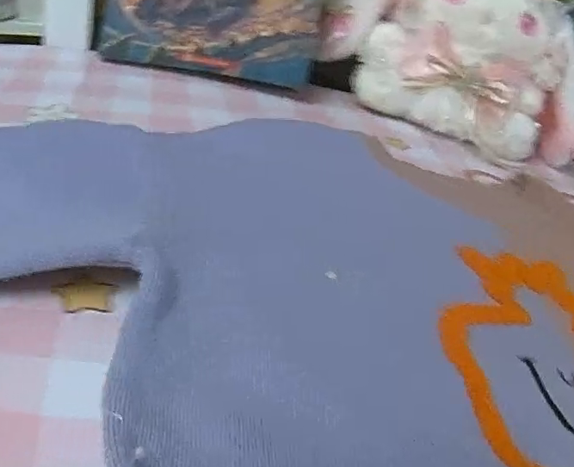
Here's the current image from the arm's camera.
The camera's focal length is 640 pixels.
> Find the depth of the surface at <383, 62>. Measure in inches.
Its depth is about 19.5in.
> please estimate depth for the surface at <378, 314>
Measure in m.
It's roughly 0.247m from the lens.
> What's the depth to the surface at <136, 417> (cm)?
The camera is 17.7cm from the surface at <136, 417>.
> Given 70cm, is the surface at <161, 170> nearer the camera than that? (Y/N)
Y
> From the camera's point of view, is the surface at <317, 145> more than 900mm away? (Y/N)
N
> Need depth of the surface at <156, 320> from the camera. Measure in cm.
Somewhere near 21.1cm.
